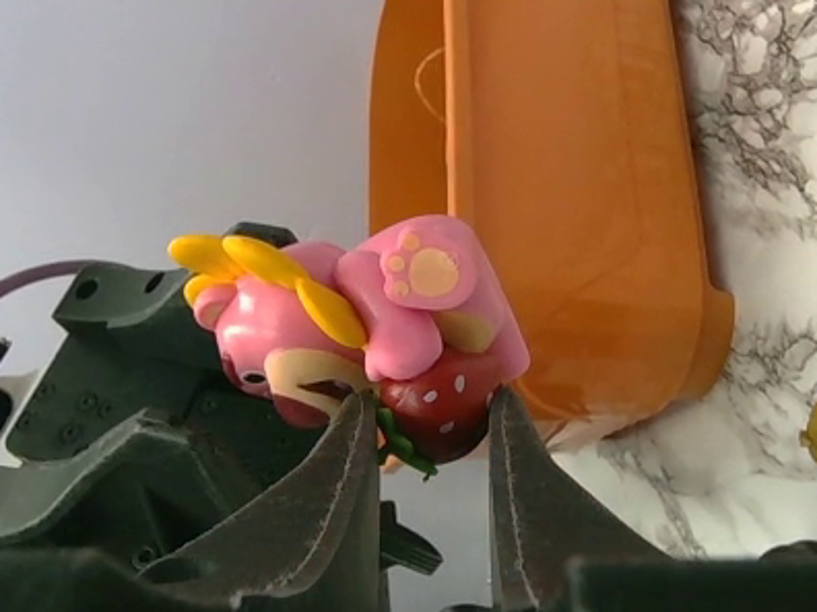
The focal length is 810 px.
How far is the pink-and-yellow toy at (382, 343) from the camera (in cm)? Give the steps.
Actual span ≈ 5.5 cm
Endpoints: (222, 357), (518, 332)
Span in pixels = sqrt((518 - 222)^2 + (357 - 332)^2) = 297 px
Depth = focal length * actual span / span in pixels = 810 * 5.5 / 297 = 15.0 cm
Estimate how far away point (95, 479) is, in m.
0.175
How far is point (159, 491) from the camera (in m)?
0.170
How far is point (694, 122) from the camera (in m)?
0.507
